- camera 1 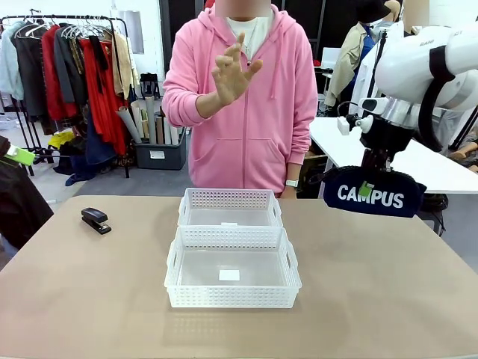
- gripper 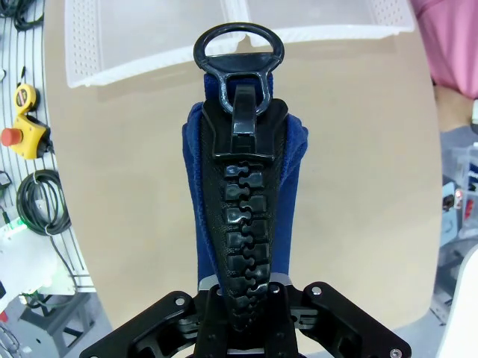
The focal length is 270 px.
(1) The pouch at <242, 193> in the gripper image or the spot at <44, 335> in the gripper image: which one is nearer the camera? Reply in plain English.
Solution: The pouch at <242, 193> in the gripper image is nearer.
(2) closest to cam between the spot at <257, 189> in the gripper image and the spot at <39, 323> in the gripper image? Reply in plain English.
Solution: The spot at <257, 189> in the gripper image is nearer the lens.
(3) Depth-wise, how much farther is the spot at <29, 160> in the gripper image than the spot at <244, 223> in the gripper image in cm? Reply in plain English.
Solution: by 40.0 centimetres
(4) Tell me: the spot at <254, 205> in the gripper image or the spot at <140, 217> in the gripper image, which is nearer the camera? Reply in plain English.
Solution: The spot at <254, 205> in the gripper image is in front.
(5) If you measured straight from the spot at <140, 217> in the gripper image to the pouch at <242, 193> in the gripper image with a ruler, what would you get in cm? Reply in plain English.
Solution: Just about 31.7 centimetres.
